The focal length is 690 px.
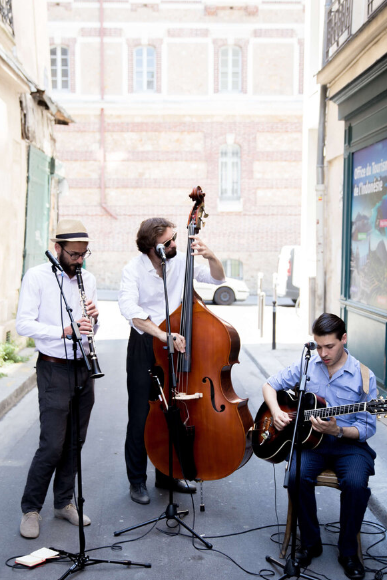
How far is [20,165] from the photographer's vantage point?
38.2 feet

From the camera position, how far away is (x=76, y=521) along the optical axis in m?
4.55

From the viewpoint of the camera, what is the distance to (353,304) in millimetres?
9102

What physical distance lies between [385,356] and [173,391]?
4012mm

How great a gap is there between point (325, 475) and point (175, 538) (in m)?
1.06

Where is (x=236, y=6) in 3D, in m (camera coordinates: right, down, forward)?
(1.63, -10.70, 26.91)

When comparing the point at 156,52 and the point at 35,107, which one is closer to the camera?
the point at 35,107

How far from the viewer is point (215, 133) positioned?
2706 cm

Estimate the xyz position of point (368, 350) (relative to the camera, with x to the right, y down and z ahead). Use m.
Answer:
(2.14, 0.74, 8.46)

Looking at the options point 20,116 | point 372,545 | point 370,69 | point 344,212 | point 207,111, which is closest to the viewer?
point 372,545

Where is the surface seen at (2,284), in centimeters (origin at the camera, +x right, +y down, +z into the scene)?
(-288, -8, 1044)

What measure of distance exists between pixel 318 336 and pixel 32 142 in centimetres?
953

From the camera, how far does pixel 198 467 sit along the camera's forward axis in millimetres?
4558

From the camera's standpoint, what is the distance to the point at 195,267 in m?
4.91

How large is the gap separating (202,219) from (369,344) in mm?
4357

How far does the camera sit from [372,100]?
27.3 ft

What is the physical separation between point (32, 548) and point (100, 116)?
79.7 feet

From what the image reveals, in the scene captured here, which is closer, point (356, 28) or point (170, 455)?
point (170, 455)

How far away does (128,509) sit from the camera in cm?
486

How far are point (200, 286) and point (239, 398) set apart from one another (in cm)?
1830

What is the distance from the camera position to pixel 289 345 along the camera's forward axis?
1276cm

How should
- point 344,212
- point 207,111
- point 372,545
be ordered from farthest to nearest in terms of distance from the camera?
point 207,111 > point 344,212 > point 372,545

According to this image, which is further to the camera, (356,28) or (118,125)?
(118,125)
